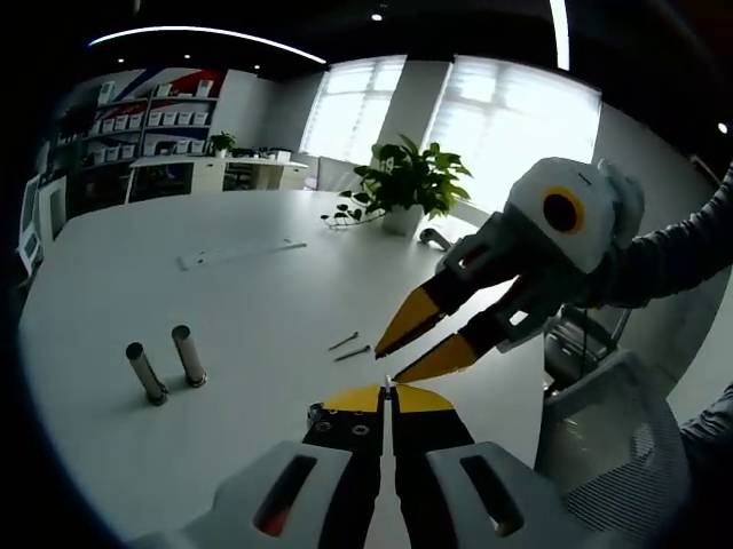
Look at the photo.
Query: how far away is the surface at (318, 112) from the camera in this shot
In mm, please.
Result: 3380 millimeters
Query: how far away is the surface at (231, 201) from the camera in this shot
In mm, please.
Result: 711 millimeters
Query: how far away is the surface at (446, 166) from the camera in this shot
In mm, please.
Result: 745 millimeters
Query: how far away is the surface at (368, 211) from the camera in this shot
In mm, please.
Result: 750 millimeters
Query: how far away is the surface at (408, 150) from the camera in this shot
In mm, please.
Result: 750 millimeters
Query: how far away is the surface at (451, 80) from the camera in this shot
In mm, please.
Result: 2074 millimeters
